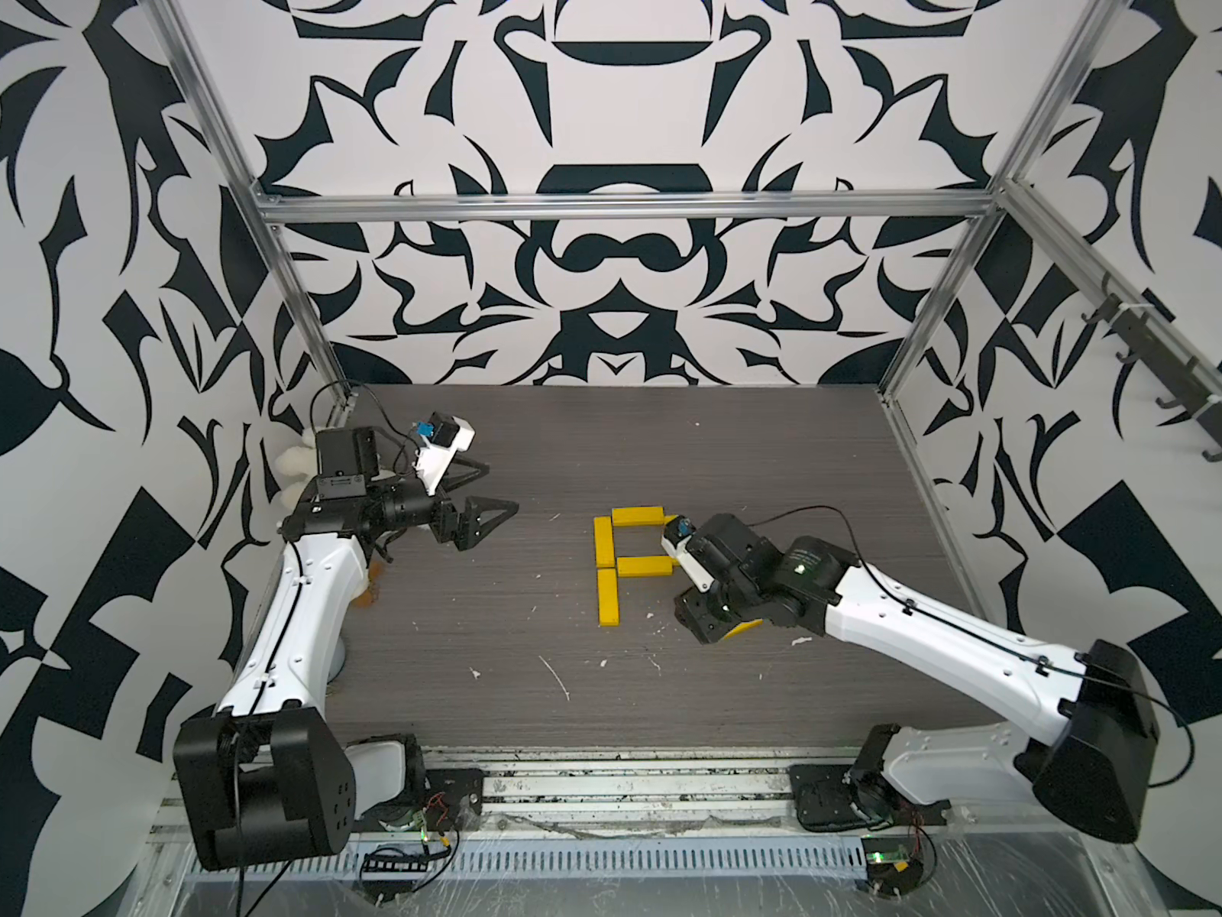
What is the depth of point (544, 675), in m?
0.867
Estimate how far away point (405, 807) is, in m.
0.686
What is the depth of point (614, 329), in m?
1.162
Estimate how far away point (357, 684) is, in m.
0.858
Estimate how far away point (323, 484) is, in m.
0.622
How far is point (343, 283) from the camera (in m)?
1.066
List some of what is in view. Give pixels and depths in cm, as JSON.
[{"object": "aluminium corner frame post", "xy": [1076, 63], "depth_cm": 77.8}, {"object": "aluminium horizontal frame bar", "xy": [389, 205], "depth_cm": 94.4}, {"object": "aluminium left frame post", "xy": [180, 55], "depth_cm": 76.1}]
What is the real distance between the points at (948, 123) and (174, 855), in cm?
145.4
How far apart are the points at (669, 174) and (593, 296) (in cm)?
26.0
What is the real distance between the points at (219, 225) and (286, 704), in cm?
78.1
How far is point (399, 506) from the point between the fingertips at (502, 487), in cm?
14.1
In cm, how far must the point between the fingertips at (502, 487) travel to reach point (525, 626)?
27.2
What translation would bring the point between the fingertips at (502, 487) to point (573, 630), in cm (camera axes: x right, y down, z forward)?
9.0, 23.3, 14.6
